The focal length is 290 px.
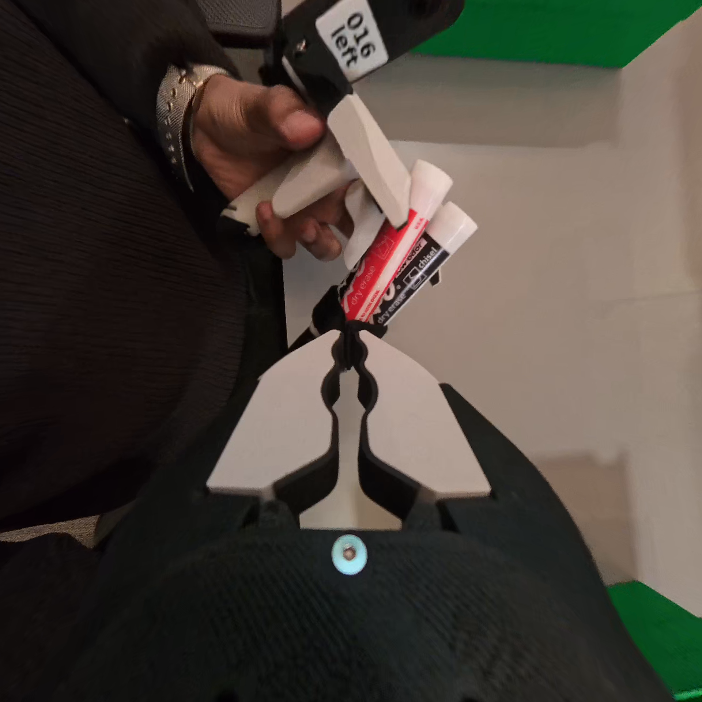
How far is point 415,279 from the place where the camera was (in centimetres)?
14.4

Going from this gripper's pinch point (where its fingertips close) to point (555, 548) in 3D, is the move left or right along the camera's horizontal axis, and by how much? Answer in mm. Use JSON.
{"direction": "right", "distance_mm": 39}

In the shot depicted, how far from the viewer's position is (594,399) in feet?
1.020

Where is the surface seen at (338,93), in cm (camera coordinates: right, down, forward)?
(-0.5, -10.6, 12.1)

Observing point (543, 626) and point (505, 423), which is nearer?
point (543, 626)

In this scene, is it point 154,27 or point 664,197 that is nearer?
point 154,27

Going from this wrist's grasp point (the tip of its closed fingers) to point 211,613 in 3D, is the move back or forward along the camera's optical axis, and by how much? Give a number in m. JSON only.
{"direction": "back", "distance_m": 0.102}

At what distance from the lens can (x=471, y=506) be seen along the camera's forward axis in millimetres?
62

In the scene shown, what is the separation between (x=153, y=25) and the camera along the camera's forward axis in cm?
17.3

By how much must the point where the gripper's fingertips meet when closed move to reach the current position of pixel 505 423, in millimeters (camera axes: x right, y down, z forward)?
(160, 81, 158)

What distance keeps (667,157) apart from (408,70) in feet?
0.962

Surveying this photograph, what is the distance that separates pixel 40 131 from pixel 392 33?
0.209 m

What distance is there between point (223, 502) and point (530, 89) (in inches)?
17.47

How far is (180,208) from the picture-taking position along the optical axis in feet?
0.771

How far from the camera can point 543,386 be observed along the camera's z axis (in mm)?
307

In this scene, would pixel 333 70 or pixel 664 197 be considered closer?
pixel 333 70

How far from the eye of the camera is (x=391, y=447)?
0.245 ft

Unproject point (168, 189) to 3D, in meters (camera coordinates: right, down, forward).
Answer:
(-0.141, -0.125, 0.227)

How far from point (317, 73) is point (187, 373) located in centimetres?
22.9

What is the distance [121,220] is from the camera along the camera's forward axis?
0.201 metres

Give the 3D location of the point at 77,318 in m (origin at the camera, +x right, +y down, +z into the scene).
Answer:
(-0.172, -0.020, 0.185)

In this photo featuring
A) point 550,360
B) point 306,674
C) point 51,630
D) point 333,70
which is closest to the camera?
point 306,674

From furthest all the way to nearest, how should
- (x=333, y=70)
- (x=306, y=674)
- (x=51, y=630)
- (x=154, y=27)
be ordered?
(x=51, y=630) → (x=154, y=27) → (x=333, y=70) → (x=306, y=674)

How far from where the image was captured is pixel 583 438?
310 millimetres

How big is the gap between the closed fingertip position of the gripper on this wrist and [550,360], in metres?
0.265

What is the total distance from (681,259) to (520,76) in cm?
26.0

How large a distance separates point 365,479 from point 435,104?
14.53 inches
